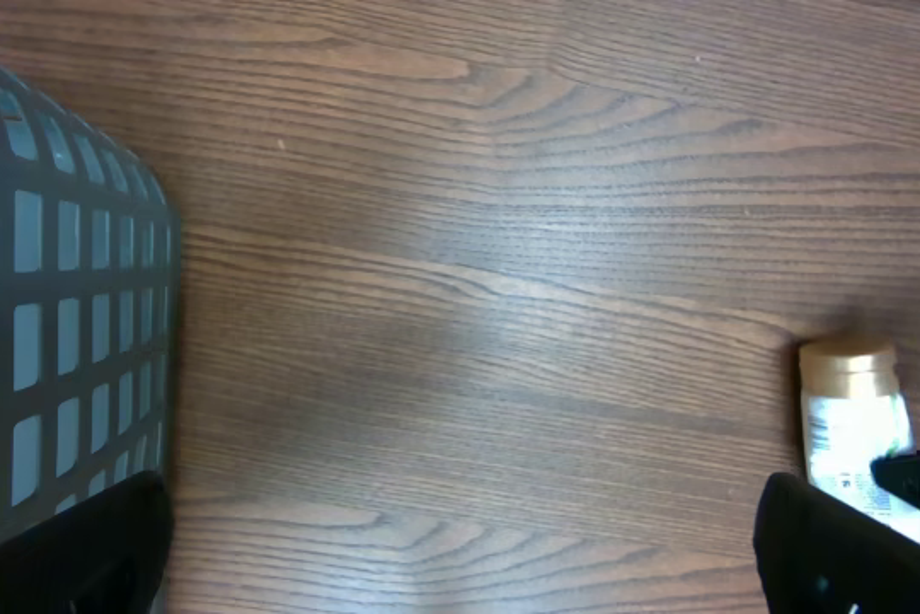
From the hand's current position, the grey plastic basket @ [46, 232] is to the left.
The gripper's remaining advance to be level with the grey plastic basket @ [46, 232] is 0.10 m.
